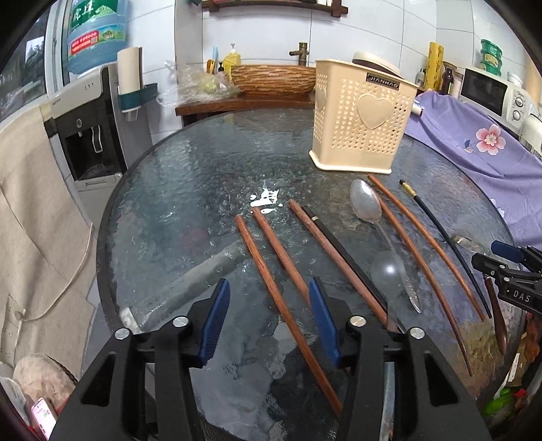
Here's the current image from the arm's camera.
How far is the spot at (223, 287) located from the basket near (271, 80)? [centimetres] 79.8 centimetres
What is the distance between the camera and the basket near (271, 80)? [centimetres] 64.1 centimetres
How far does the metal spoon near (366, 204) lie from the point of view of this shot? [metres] 0.208 metres
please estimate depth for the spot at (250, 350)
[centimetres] 12.0 centimetres
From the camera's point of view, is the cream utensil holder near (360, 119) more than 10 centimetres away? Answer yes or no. yes
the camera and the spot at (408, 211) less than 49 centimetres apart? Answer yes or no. yes
